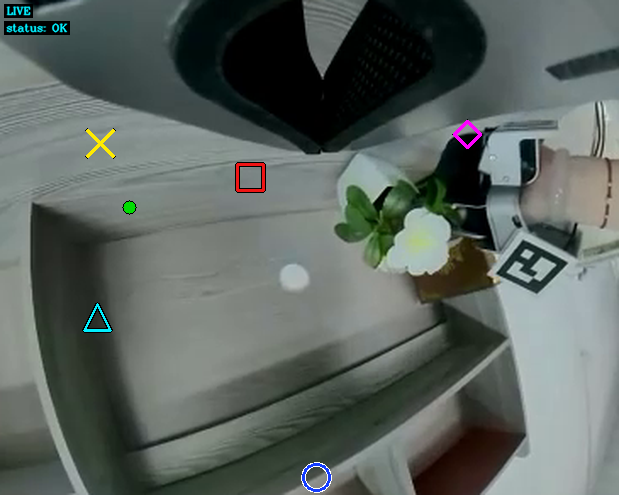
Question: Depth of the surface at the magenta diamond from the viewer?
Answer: 0.24 m

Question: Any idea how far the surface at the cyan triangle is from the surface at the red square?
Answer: 0.27 m

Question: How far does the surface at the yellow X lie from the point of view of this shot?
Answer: 0.17 m

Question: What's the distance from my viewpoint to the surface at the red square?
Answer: 0.30 m

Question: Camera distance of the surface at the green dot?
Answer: 0.27 m

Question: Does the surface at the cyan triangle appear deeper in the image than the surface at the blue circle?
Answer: Yes

